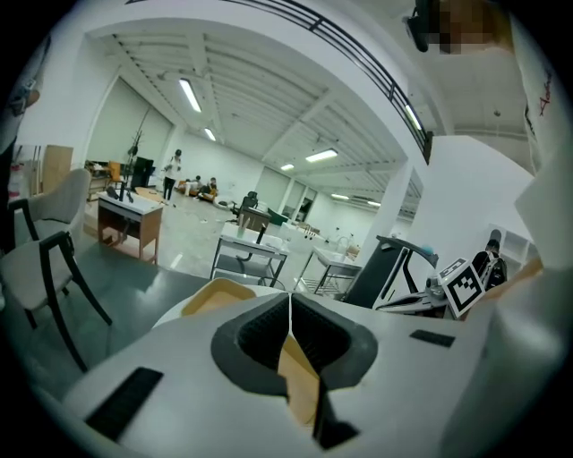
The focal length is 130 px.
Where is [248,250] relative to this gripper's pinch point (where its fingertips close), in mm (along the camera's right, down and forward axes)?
(-387, 169, 1121)

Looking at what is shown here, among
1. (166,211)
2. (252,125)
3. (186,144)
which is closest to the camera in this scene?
(166,211)

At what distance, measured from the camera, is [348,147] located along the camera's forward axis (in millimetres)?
2538

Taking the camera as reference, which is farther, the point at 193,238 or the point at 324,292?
the point at 193,238

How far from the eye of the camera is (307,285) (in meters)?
2.183

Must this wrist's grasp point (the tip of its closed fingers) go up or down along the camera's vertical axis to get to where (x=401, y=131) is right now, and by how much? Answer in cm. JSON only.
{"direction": "up", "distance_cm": 141.7}

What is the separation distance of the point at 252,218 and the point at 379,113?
3.267 metres

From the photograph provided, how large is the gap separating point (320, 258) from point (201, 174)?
5.239 meters

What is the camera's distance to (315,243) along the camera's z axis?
4.575 metres

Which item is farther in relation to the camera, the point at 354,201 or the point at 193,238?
the point at 354,201

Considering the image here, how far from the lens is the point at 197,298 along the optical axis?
0.220 m

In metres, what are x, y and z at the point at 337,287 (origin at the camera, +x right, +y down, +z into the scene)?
(0.894, 1.137, 2.303)

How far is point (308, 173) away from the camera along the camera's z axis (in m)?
4.829

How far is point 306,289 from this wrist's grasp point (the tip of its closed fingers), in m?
2.254

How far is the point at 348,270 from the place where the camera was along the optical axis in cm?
177.2

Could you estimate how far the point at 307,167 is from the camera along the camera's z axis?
183.88 inches

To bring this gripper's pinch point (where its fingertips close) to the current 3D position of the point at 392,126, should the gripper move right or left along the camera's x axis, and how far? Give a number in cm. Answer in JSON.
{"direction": "right", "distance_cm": 136.9}

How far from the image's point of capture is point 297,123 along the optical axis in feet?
7.190

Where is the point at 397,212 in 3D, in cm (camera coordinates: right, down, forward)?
(167.4, -21.7, 176.2)

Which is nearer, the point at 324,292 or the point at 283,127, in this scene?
the point at 324,292

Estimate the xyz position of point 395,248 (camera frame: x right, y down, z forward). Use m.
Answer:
(1.102, 0.227, 1.182)

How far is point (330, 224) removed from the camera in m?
5.477

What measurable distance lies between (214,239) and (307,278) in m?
2.022

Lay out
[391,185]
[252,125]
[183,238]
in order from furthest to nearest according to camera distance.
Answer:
[252,125], [183,238], [391,185]

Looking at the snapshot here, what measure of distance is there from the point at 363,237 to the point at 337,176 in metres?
2.660

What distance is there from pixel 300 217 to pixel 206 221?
341.4 centimetres

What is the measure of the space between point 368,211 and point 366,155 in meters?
3.236
